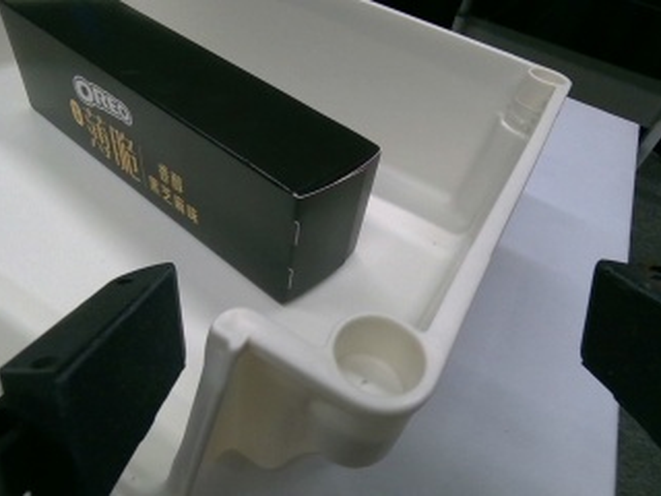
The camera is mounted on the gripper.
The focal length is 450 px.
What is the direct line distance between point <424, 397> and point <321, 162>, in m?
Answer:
0.103 meters.
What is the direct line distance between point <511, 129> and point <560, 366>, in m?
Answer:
0.108 meters.
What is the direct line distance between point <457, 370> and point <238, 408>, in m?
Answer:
0.107 meters.
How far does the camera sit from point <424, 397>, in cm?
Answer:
7.0 centimeters.
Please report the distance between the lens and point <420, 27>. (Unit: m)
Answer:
0.215 meters.
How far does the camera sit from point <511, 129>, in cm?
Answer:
20.6 centimeters.
